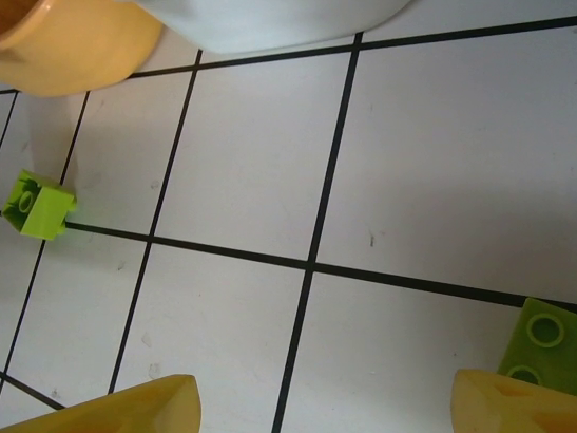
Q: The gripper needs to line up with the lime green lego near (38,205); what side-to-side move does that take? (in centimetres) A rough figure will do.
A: Should be 16 centimetres to the left.
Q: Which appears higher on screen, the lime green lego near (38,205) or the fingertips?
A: In the picture, the lime green lego near (38,205) appears higher than the fingertips.
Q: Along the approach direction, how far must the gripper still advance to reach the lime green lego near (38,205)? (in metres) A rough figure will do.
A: I'd say 0.16 metres.
